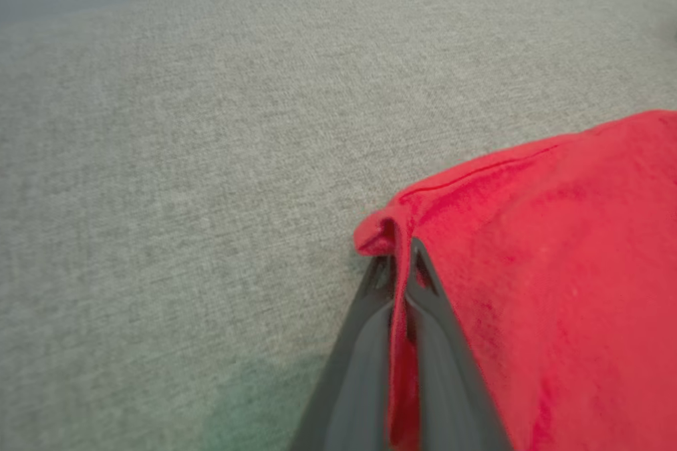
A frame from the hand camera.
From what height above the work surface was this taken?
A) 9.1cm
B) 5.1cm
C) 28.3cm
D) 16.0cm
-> A) 9.1cm
